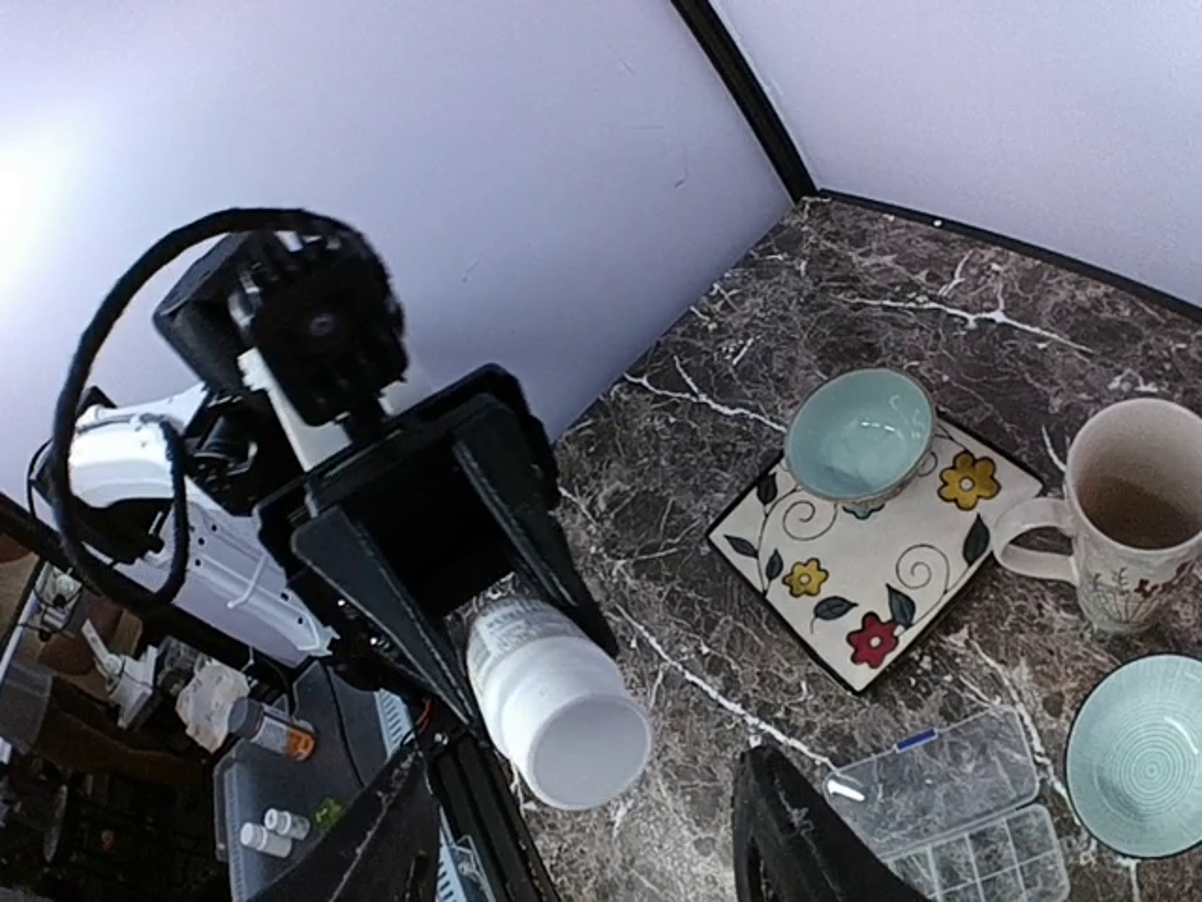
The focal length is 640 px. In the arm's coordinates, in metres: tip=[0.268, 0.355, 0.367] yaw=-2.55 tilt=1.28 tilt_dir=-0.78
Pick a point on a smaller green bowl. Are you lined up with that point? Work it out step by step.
Smaller green bowl: at (857, 442)
Going straight down, the gripper lands at: (905, 871)
Error right in the image ≈ 0.052 m (measured in the arm's xy plane; from this camera angle, the point appears left of the landing spot)
Error up in the image ≈ 0.309 m
Image right, in the arm's axes = (cos(yaw), sin(yaw)) = (cos(-2.55), sin(-2.55)) = (-0.830, -0.558)
Image up, in the arm's axes = (-sin(yaw), cos(yaw)) = (0.558, -0.830)
Move = error right * image right + error up * image up = 0.052 * (-0.830, -0.558) + 0.309 * (0.558, -0.830) = (0.129, -0.285) m
Goal = tip + move = (0.268, 0.355) + (0.129, -0.285) = (0.397, 0.070) m
Length of the move = sqrt(0.129^2 + (-0.285)^2) = 0.313 m
Lined up (within 0.02 m)? 0.313 >= 0.02, so no
